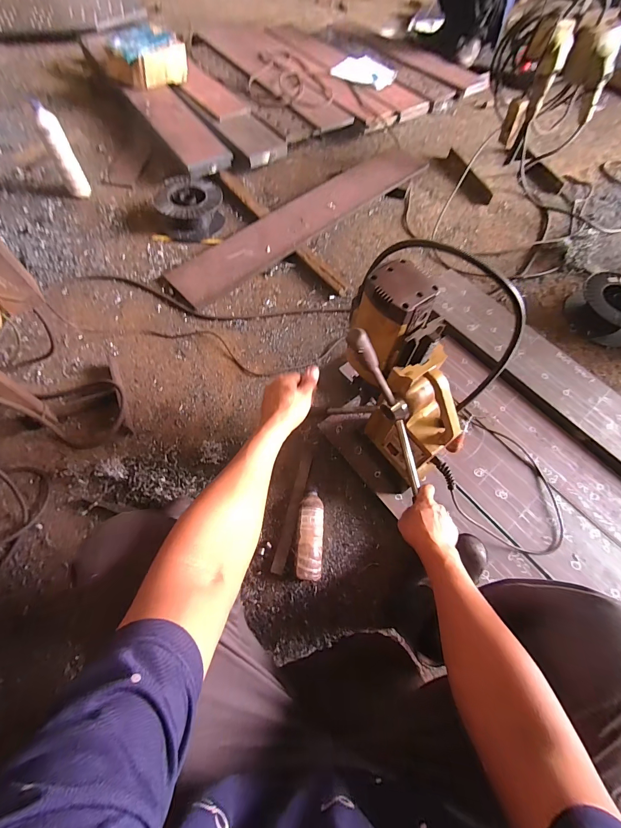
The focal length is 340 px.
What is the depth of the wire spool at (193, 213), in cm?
137.9
